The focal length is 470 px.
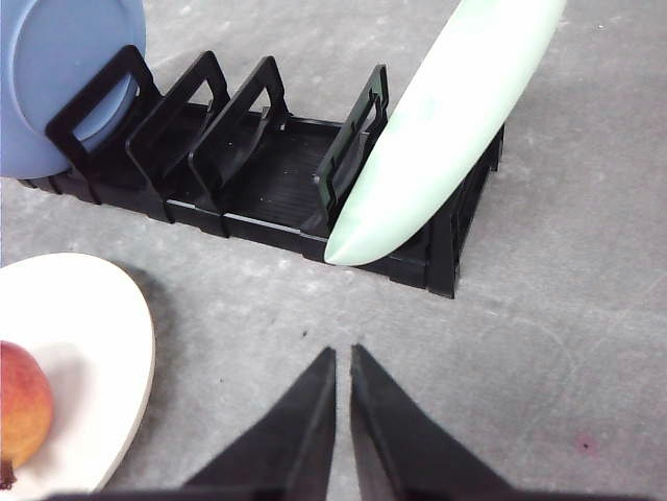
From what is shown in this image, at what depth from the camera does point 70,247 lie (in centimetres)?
37.5

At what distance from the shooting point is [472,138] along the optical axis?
0.166 meters

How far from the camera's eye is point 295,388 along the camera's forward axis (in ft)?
0.326

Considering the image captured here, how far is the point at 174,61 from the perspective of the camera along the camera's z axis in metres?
0.502

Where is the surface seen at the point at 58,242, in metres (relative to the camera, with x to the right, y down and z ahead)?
(-0.228, -0.005, 0.381)

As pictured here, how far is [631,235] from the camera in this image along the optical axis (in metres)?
0.281

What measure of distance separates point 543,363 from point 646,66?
258 millimetres

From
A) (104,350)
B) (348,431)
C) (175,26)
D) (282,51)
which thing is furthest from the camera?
(175,26)

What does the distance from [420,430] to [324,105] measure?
36.5 centimetres

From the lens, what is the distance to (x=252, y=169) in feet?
1.187

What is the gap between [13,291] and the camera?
355 mm

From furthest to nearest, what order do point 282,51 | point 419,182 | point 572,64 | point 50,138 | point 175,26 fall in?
point 175,26
point 282,51
point 572,64
point 50,138
point 419,182

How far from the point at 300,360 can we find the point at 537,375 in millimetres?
130

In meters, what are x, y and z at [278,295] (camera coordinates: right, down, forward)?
(-0.042, 0.031, 0.308)

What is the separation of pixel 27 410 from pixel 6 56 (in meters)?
0.208

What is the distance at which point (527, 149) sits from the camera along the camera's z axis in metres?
0.335

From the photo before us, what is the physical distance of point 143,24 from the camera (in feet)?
1.291

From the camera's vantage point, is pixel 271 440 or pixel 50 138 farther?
pixel 50 138

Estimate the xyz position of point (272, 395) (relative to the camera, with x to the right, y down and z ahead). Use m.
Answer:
(-0.040, 0.084, 0.271)

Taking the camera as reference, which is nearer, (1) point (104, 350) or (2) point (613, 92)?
(1) point (104, 350)

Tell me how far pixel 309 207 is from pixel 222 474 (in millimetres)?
276

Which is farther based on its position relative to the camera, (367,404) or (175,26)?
(175,26)

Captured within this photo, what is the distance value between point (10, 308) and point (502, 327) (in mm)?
347
